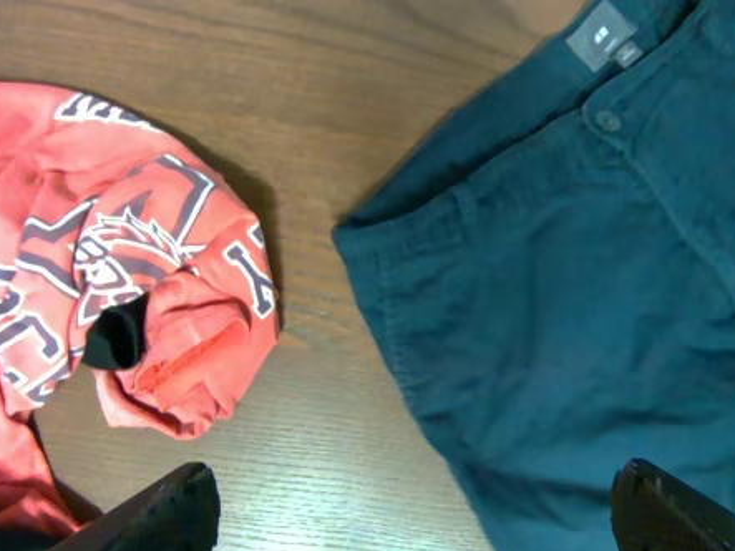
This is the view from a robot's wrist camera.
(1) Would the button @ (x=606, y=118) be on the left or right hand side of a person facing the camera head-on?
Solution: Left.
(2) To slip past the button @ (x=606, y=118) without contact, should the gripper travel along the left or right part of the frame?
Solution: Left.
